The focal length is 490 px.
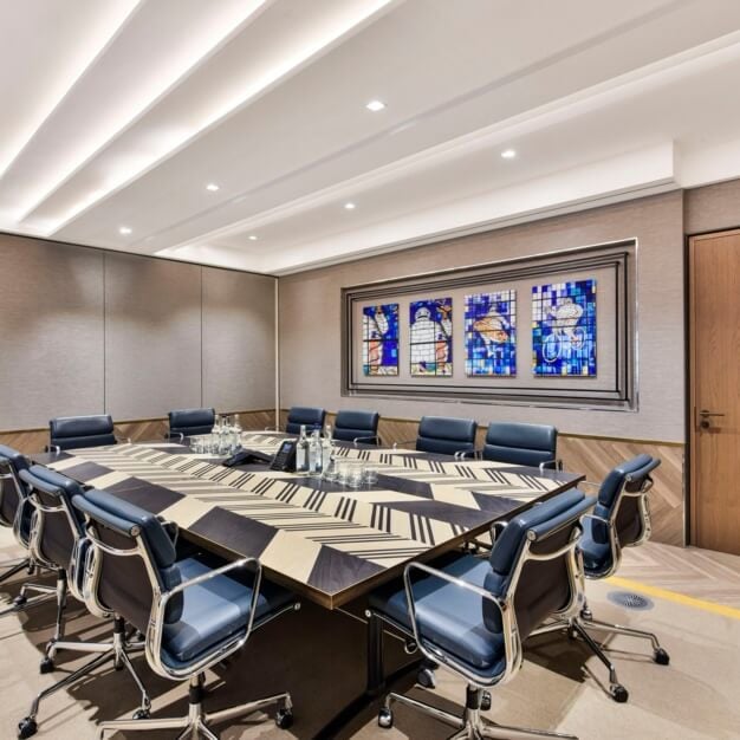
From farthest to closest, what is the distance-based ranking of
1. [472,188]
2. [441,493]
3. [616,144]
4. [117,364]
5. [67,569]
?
[117,364]
[472,188]
[616,144]
[441,493]
[67,569]

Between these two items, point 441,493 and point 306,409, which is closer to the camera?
point 441,493

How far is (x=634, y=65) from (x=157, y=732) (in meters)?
3.63

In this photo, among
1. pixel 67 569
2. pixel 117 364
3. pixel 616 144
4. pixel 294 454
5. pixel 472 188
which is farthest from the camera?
pixel 117 364

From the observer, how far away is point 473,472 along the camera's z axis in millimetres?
3064

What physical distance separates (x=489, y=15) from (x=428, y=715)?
9.46ft

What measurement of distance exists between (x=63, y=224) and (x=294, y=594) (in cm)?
447

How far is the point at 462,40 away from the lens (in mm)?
2186

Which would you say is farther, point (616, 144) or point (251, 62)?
point (616, 144)

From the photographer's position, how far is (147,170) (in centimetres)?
359

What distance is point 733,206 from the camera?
3.74m

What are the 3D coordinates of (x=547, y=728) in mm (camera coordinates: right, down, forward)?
(702, 1416, 1943)

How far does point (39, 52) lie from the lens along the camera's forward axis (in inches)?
107

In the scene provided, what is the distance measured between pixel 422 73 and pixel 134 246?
4288mm

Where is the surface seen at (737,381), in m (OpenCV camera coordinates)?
(2.81, 0.09, 3.77)

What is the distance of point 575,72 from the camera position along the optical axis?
247cm

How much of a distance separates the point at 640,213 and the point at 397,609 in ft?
12.3

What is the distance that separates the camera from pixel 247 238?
6227 mm

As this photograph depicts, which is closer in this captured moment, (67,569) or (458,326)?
(67,569)

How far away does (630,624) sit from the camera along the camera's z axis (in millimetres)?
2742

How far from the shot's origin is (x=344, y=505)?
7.73 feet

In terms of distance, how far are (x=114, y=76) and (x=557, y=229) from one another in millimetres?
3602

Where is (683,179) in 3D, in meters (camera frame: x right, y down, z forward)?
(2.45, -1.49, 3.84)
